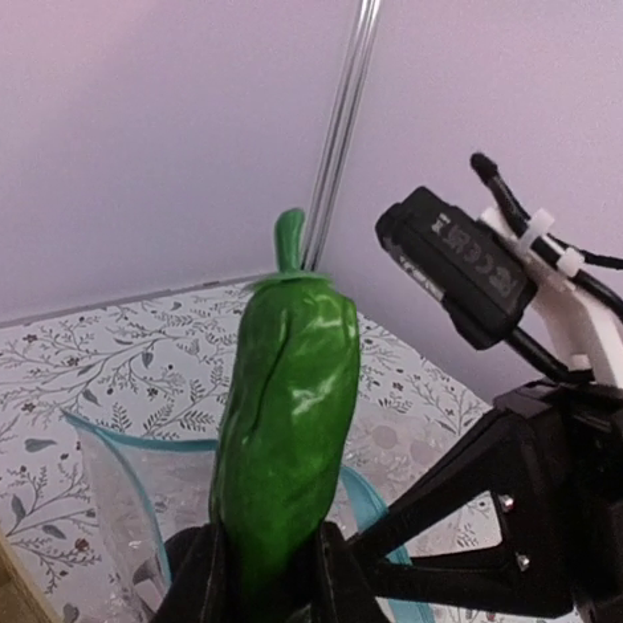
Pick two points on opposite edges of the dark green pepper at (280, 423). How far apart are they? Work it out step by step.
True size ≈ 2.5 cm
Edges: (224, 413), (346, 435)
Size in the image = √((346 − 224)² + (435 − 413)²) = 124 px
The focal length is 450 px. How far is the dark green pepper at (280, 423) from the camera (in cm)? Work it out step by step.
Depth = focal length × true size ÷ size in the image = 450 × 2.5 ÷ 124 = 9.1 cm
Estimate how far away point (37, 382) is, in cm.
45.5
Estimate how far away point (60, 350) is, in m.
0.511
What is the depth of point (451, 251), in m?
0.122
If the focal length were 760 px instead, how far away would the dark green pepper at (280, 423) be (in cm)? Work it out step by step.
Depth = focal length × true size ÷ size in the image = 760 × 2.5 ÷ 124 = 15.3 cm
